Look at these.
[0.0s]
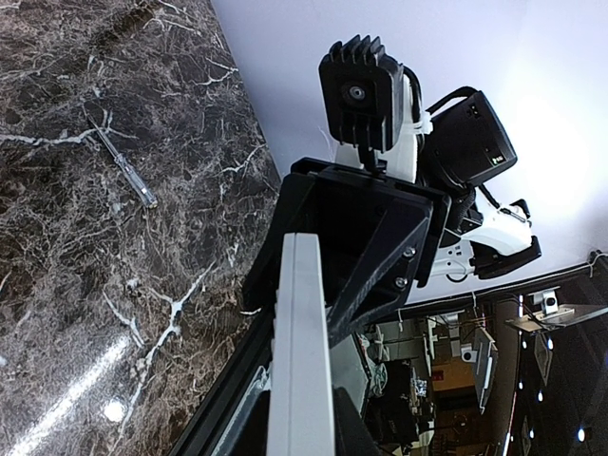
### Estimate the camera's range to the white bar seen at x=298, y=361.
8.1 centimeters.

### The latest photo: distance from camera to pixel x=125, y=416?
25.0 centimeters.

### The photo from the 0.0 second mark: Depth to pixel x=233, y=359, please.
42.2 centimeters.

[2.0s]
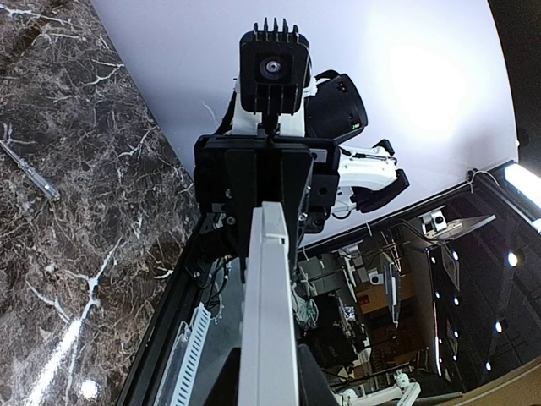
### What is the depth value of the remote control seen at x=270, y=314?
8.3 centimeters.

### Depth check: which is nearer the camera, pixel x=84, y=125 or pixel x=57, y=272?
Pixel x=57, y=272.

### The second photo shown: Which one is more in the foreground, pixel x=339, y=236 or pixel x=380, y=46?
Pixel x=380, y=46.

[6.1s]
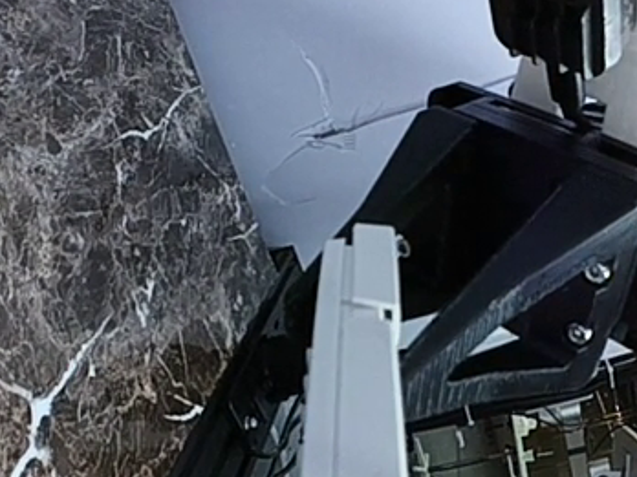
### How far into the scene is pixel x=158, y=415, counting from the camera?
43.7 centimeters.

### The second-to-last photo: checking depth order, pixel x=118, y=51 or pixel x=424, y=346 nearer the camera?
Pixel x=118, y=51.

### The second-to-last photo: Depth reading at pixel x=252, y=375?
6.4 centimeters.

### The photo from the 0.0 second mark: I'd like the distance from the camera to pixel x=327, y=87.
14.2 centimeters.

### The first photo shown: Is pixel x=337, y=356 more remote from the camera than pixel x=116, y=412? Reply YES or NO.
YES.

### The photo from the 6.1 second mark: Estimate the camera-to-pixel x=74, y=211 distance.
40.8 centimeters.

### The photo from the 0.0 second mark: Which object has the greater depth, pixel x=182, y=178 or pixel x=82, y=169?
Pixel x=182, y=178.

